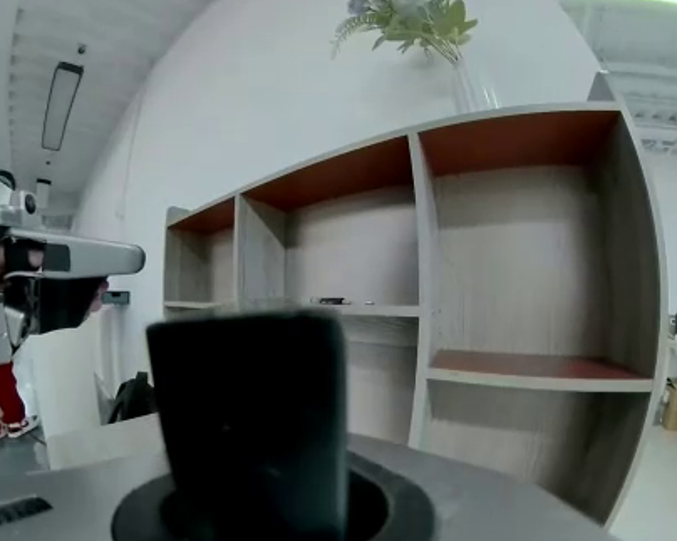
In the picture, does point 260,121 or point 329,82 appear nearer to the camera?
point 329,82

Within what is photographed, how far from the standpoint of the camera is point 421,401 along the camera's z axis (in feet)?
0.883

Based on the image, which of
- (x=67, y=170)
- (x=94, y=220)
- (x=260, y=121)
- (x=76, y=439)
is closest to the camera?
(x=76, y=439)

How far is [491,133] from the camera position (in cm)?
28.6

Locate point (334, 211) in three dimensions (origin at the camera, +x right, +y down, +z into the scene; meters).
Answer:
(-0.006, -0.116, 0.502)

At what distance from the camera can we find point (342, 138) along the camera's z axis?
51.9cm

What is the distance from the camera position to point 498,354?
1.099ft

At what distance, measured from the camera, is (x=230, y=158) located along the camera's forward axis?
0.700m

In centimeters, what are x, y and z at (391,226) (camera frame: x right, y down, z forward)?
(9.2, -7.5, 44.7)

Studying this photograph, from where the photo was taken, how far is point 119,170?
1397 mm

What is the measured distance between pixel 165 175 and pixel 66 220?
423.4cm

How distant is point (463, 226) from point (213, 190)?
696 millimetres

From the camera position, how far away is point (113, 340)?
118.6 centimetres

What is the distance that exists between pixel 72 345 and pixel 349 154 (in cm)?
132.4

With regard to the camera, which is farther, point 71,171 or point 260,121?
point 71,171

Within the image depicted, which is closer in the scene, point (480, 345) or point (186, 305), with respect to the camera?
point (480, 345)

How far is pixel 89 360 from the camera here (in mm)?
778

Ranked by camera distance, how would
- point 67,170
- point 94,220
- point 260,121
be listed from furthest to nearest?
point 67,170, point 94,220, point 260,121

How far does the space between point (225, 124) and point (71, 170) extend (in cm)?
349.9

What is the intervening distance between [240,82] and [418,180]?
0.793 m

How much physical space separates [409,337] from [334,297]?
6.22 inches

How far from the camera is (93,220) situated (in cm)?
178.5

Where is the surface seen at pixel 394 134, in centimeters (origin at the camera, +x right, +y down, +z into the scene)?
(7.6, -17.2, 31.4)
